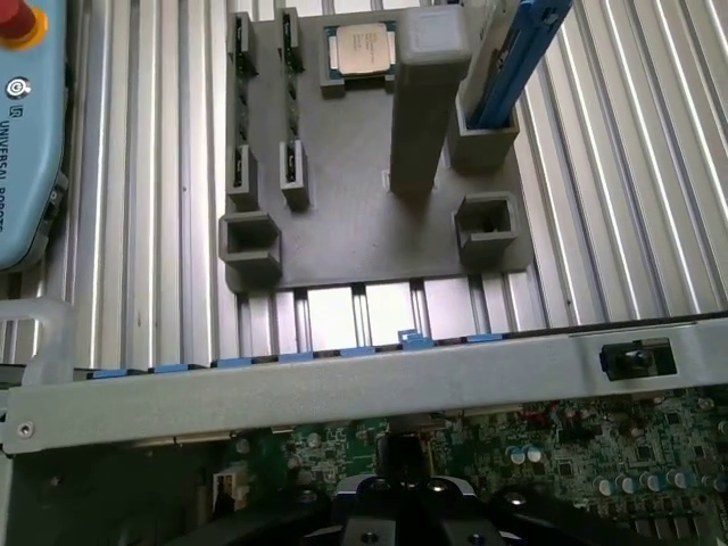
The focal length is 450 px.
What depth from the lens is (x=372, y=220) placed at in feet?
1.023

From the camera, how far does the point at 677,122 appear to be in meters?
0.331

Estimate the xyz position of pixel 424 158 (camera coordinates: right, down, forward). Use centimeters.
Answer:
(3.8, -7.3, 27.3)

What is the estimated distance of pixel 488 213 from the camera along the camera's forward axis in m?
0.286

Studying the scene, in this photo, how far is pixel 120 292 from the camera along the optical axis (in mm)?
308

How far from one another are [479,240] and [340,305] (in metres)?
0.100

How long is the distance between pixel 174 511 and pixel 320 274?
6.24 inches

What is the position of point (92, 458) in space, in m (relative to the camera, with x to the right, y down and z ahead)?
(-0.094, 0.063, 0.153)

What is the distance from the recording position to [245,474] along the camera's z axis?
9.96 inches

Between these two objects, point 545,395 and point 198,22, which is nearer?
point 545,395

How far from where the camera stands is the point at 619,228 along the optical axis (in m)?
0.311

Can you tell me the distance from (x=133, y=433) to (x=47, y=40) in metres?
0.332

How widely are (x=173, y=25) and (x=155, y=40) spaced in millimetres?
20

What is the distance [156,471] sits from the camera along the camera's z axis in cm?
19.5

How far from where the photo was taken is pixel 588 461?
0.252m

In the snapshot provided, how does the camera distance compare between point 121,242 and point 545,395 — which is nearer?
point 545,395

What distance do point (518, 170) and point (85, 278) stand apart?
31.6 cm

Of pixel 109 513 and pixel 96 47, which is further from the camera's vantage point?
pixel 96 47

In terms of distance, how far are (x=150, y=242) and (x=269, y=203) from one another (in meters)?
0.090

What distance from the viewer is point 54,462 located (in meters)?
0.135

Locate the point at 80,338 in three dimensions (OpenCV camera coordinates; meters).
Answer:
(-0.192, 0.041, 0.301)

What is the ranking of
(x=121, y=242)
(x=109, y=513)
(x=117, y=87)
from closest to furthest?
(x=109, y=513) < (x=121, y=242) < (x=117, y=87)

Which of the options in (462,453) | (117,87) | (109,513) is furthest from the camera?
(117,87)
